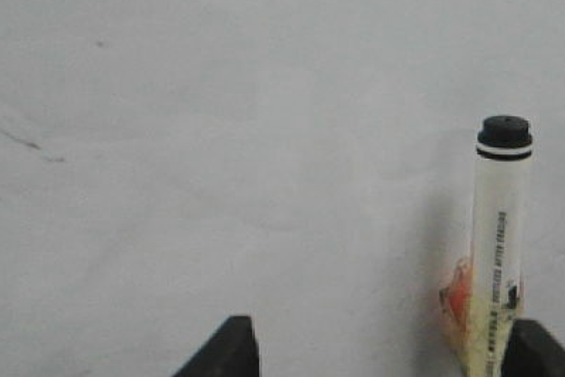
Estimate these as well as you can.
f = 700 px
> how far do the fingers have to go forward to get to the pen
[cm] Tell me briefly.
Estimated 7.6 cm.
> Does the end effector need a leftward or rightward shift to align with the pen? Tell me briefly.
Right, no doubt.
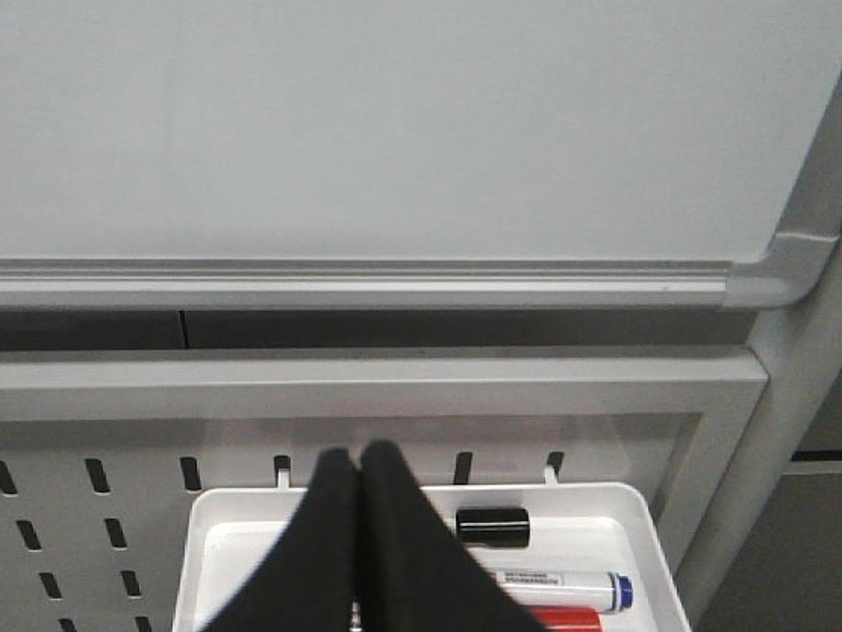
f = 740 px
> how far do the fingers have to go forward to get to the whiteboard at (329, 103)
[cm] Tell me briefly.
Estimated 13.9 cm.
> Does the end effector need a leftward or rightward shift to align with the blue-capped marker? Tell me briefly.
Right, no doubt.
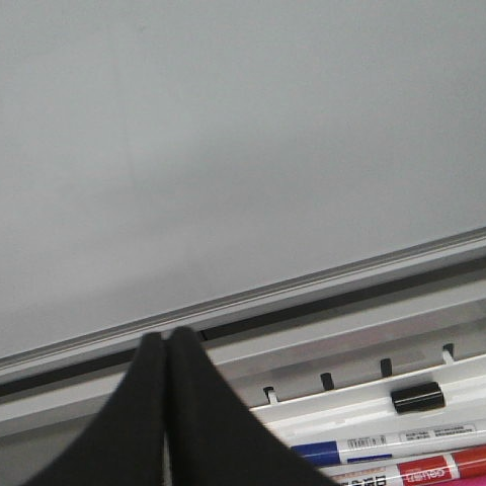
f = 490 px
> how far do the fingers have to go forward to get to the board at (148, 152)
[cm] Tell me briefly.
Estimated 13.3 cm.
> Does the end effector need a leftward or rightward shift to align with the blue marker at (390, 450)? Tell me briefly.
Right, no doubt.
